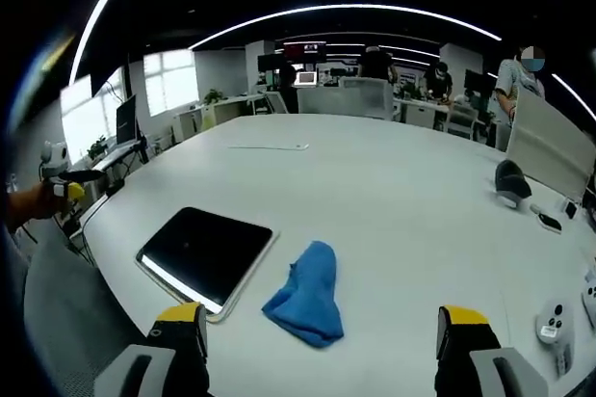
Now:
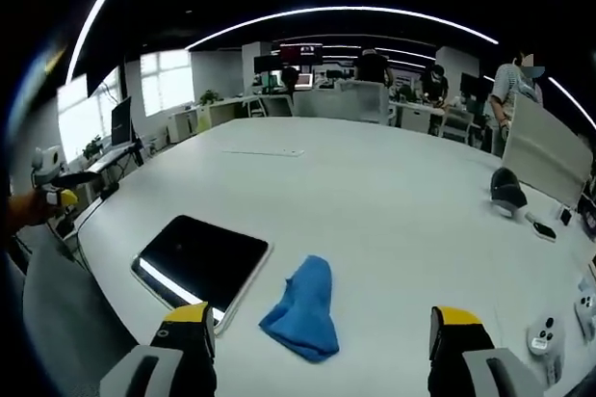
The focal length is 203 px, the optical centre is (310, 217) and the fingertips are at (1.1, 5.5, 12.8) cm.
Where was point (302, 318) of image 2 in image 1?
[307, 302]
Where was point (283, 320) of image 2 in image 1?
[286, 304]
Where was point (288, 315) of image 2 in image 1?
[291, 299]
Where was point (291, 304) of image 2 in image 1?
[295, 288]
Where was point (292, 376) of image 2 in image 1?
[294, 363]
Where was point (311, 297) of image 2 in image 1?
[315, 281]
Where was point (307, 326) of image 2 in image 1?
[311, 310]
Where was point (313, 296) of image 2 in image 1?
[317, 280]
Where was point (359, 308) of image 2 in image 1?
[364, 294]
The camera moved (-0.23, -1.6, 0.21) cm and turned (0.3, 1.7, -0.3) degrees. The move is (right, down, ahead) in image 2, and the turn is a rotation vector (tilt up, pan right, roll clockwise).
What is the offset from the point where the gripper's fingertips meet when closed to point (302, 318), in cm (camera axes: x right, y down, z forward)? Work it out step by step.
Same point in image 1: (307, 302)
Lens distortion: too large to triangulate
Depth ≈ 18.7 cm
Right of the camera ≈ -0.8 cm
Down from the camera ≈ 10.2 cm
Offset = (right, down, depth) - fingertips = (-0.8, 10.2, 18.7) - (1.1, 5.5, 12.8) = (-1.9, 4.7, 5.9) cm
Is that point where the fingertips would close? no
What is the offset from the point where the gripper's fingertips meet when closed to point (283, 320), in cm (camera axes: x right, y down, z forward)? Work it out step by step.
Same point in image 1: (286, 304)
Lens distortion: too large to triangulate
Depth ≈ 19.1 cm
Right of the camera ≈ -2.8 cm
Down from the camera ≈ 10.8 cm
Offset = (right, down, depth) - fingertips = (-2.8, 10.8, 19.1) - (1.1, 5.5, 12.8) = (-3.9, 5.3, 6.3) cm
Is that point where the fingertips would close? no
